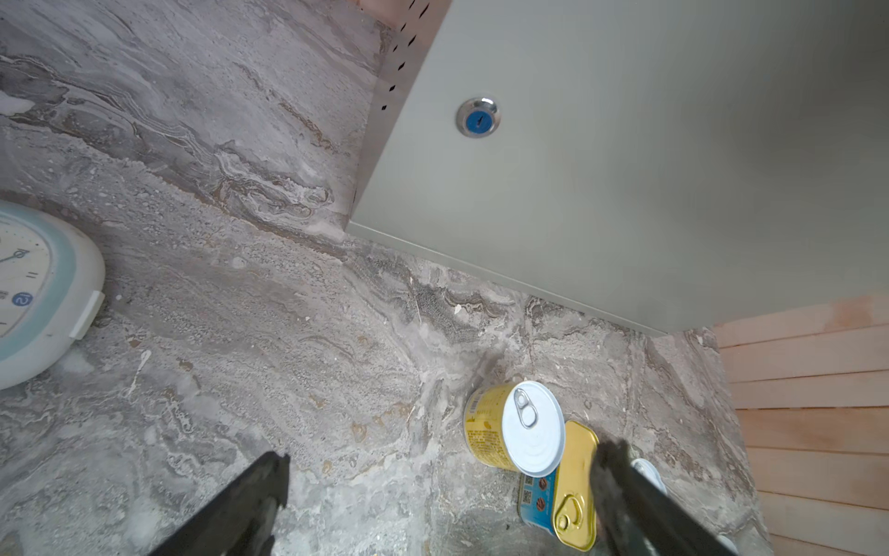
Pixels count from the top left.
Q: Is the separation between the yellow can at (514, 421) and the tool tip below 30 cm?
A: yes
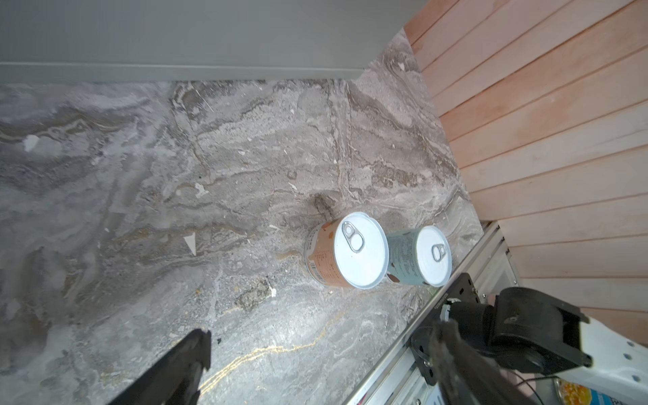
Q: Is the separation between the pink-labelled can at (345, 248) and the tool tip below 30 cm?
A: yes
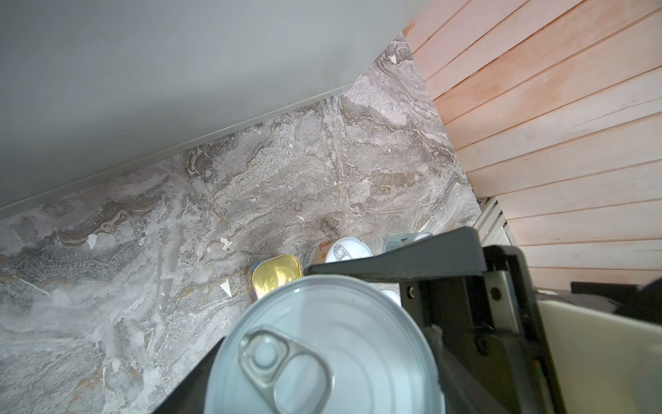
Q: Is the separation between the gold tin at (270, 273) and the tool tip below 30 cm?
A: yes
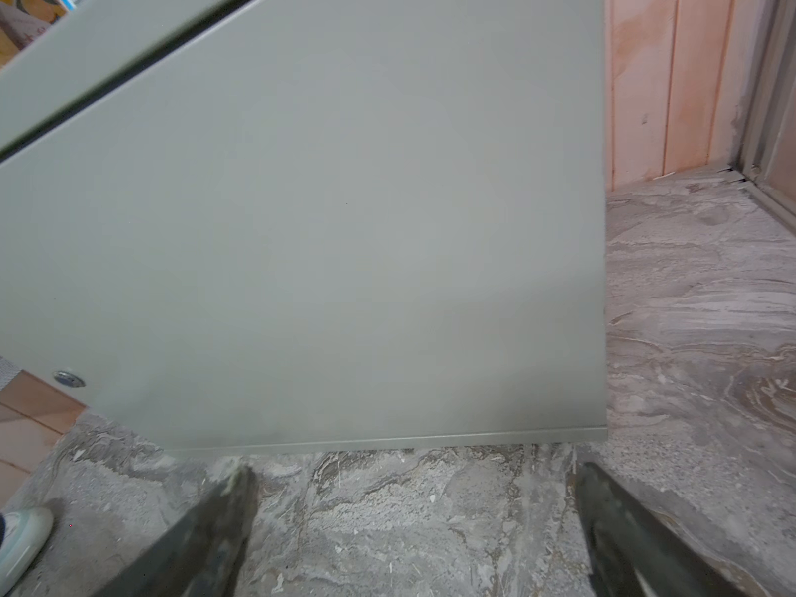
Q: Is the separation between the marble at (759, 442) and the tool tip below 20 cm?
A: no
